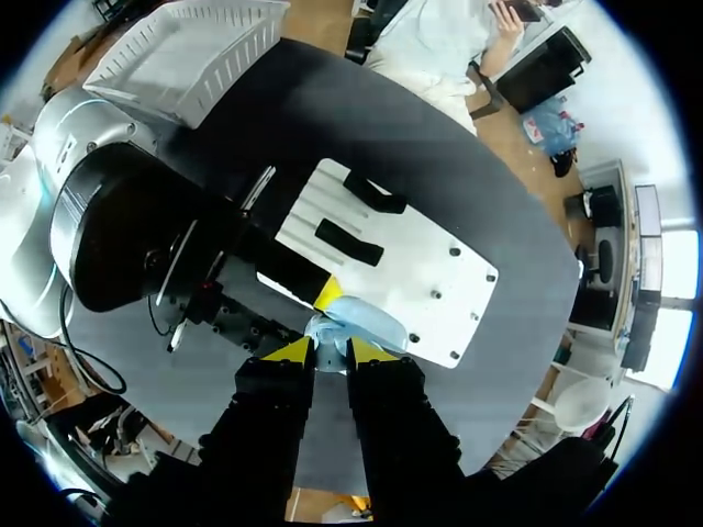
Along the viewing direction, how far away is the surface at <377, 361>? It's 8.8 centimetres away.
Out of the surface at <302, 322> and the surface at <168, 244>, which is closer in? The surface at <168, 244> is nearer.
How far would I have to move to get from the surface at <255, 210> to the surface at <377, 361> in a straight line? They're about 21.6 centimetres apart.
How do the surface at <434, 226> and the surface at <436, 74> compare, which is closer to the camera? It looks like the surface at <434, 226> is nearer.
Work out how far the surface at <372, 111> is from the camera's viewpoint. Somewhere near 26.9 centimetres.
